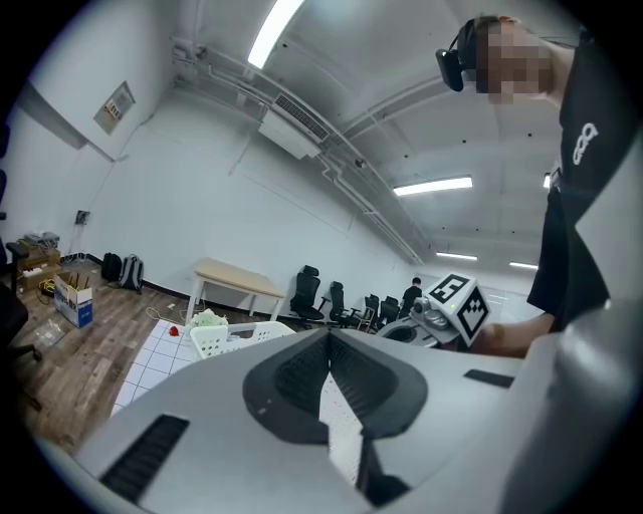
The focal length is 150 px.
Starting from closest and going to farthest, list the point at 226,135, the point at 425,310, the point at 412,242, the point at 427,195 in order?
the point at 425,310, the point at 226,135, the point at 427,195, the point at 412,242

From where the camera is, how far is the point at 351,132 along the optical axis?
84.39 inches

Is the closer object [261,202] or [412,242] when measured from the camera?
[261,202]

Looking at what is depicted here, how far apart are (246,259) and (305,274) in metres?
1.088

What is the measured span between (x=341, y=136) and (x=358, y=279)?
3.173 meters

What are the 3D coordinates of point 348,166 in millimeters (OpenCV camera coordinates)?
(456, -1722, 2600)

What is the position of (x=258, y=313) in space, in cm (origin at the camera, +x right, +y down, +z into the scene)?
(-115.7, 100.8, 248.5)

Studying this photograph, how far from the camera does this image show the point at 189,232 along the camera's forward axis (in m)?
1.753

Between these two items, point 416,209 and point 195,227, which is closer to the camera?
point 195,227

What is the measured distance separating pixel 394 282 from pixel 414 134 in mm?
4466

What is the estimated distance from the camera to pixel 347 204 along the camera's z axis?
3395 mm

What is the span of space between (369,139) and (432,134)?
42.53 inches

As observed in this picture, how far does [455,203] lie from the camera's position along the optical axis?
279.7cm

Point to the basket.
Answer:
(236, 339)

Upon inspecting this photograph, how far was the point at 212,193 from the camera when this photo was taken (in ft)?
6.119

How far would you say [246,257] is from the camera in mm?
2309

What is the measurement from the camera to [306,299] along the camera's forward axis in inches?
108.27

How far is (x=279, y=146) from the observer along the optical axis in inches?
91.32
